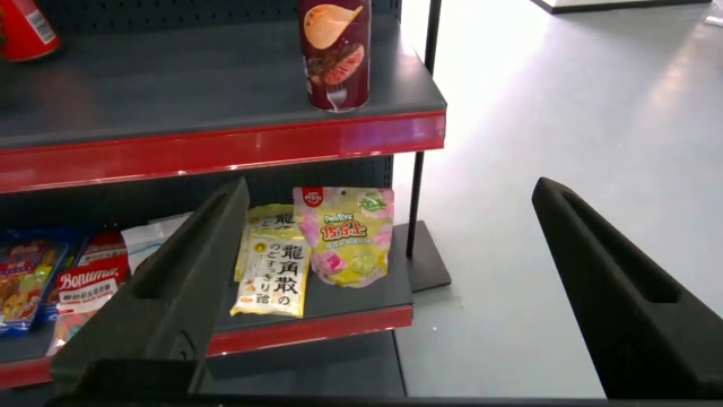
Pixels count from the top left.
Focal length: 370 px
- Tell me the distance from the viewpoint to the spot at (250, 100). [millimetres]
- 404 millimetres.
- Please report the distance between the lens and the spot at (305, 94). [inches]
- 16.2 inches.
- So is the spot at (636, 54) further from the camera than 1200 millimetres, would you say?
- Yep.
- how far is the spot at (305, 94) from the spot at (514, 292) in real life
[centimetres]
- 121.0 centimetres.
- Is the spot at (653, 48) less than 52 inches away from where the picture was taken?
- Nope.
